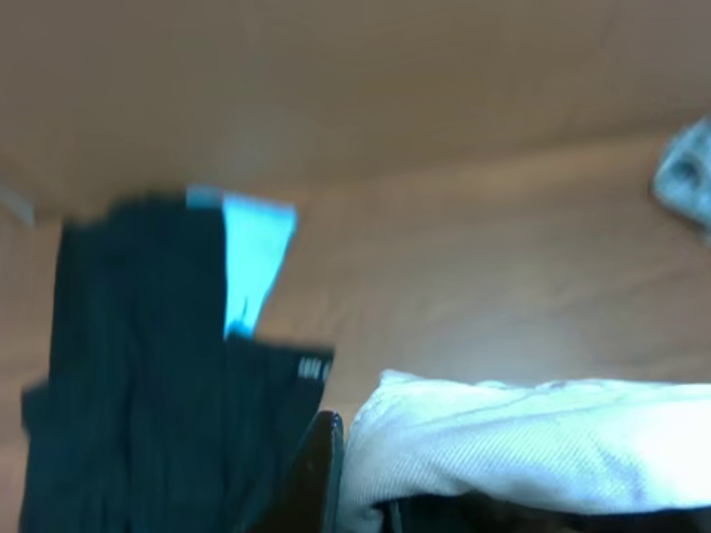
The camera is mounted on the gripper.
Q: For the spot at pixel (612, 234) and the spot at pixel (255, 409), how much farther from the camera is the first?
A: 10.5 cm.
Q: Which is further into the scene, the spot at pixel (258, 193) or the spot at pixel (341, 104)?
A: The spot at pixel (258, 193).
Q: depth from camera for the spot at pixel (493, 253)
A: 70.6 cm.
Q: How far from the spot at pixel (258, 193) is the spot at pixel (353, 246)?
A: 18.9 cm.
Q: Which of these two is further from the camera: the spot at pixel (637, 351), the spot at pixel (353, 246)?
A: The spot at pixel (353, 246).
